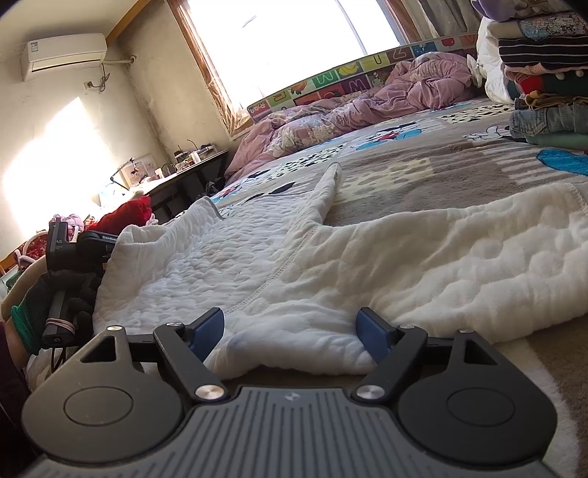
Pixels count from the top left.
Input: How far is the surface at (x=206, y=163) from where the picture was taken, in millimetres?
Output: Estimated at 1898 millimetres.
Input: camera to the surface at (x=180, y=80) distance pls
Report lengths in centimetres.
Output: Roughly 181.0 centimetres from the viewpoint.
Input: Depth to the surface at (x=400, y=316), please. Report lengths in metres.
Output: 0.128 metres from the camera.
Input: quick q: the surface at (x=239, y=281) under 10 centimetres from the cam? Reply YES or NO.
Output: NO
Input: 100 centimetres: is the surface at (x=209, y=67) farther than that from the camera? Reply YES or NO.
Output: YES
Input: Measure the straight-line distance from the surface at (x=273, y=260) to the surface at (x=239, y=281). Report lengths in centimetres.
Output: Best guess: 3.4 centimetres.
